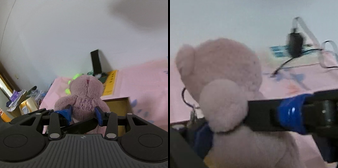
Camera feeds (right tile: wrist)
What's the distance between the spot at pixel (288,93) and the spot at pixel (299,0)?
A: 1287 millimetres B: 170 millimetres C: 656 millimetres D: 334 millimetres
D
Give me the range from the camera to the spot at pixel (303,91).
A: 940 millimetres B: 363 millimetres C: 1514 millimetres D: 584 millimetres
D
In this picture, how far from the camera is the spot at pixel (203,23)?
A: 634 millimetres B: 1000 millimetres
A
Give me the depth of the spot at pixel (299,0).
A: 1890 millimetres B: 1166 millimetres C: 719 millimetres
C
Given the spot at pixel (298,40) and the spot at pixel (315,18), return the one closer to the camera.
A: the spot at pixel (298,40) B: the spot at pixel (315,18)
A
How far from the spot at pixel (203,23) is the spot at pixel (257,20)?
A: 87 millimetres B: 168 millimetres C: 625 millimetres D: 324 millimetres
B
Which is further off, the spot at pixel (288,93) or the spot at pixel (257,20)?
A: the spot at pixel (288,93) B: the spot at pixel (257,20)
B
